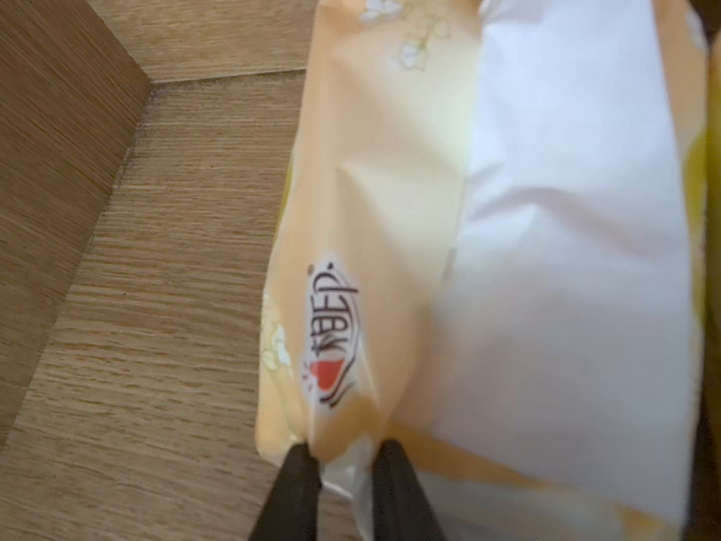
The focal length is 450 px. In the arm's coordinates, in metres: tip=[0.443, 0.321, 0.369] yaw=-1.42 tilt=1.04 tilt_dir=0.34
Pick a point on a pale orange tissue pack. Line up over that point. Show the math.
Pale orange tissue pack: pixel (365, 211)
Spot straight below the gripper: (342, 469)
Offset right in the image ≈ 0.010 m
Offset up in the image ≈ 0.048 m
Image right, in the arm's axes = (cos(yaw), sin(yaw)) = (cos(-1.42), sin(-1.42)) = (0.150, -0.989)
Image up, in the arm's axes = (-sin(yaw), cos(yaw)) = (0.989, 0.150)
Move = offset right × image right + offset up × image up = 0.010 × (0.150, -0.989) + 0.048 × (0.989, 0.150) = (0.049, -0.003) m
Target = tip + move = (0.443, 0.321) + (0.049, -0.003) = (0.492, 0.318) m
Length of the move = √(0.049² + (-0.003)²) = 0.049 m
Lined up before moving (within 0.02 m)? 0.049 ≥ 0.02, so no
